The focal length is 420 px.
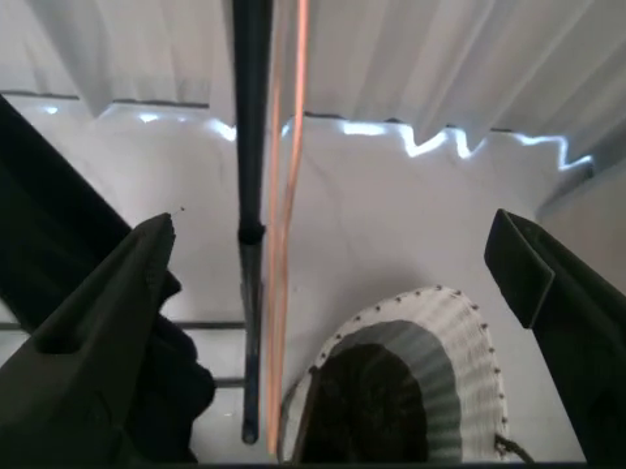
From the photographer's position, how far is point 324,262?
1.20 m

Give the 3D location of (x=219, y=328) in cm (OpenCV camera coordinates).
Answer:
(-24.2, 24.4, 108.1)

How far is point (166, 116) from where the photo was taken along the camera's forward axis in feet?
4.39

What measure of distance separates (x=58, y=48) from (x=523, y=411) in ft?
4.99

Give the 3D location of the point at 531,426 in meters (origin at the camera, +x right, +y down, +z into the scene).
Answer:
(0.559, 0.494, 1.089)

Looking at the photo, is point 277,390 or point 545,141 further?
point 545,141

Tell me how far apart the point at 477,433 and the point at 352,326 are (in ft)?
0.94

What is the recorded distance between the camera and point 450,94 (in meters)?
1.23

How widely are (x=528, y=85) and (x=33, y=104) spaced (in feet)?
4.94

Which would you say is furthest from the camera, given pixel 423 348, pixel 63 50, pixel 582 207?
pixel 582 207

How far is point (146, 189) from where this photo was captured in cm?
122.9

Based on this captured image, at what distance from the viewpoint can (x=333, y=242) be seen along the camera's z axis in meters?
1.23

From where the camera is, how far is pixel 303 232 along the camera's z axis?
4.033ft

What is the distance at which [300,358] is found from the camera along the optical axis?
108.2 centimetres

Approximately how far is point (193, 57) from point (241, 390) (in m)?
0.91

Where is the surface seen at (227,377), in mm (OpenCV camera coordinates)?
(-214, 356, 1044)

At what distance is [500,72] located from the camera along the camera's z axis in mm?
1180

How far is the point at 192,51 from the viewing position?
1.16 metres

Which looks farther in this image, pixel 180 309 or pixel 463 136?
pixel 463 136

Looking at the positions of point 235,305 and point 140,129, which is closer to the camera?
point 235,305

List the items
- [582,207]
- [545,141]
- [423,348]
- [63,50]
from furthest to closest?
[545,141] > [582,207] > [63,50] > [423,348]

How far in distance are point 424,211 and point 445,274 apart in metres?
0.20

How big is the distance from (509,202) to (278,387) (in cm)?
93.5
